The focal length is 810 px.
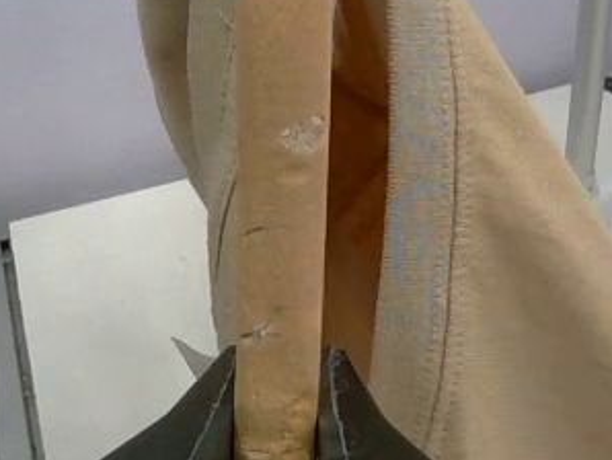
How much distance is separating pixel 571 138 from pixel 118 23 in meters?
0.42

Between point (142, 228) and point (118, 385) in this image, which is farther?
point (142, 228)

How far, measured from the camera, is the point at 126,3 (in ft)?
2.50

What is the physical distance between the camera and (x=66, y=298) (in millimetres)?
644

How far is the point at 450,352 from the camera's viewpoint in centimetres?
14.5

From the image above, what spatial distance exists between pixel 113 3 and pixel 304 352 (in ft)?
2.34

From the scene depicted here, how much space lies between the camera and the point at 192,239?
2.333ft

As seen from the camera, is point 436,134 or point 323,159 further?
point 436,134

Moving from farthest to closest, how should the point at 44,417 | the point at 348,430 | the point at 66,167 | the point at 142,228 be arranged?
the point at 66,167 → the point at 142,228 → the point at 44,417 → the point at 348,430

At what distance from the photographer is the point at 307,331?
0.345 ft

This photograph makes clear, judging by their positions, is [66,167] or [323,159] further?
[66,167]

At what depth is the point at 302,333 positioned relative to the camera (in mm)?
105

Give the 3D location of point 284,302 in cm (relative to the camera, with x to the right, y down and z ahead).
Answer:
(-0.3, 1.0, 10.4)

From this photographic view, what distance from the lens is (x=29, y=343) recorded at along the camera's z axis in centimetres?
59.1

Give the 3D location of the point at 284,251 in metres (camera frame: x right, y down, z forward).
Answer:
(-0.003, 0.003, 0.103)

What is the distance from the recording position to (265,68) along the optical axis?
99 millimetres

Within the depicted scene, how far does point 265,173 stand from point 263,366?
0.03m

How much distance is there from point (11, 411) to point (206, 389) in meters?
0.46

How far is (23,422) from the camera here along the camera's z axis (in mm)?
522

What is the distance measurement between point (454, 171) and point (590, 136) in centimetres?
53.1

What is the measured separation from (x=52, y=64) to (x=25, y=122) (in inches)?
2.39

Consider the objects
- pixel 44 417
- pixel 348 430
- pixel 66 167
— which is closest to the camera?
pixel 348 430

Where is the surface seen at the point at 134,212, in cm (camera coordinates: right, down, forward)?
(-16.3, -1.6, 77.3)
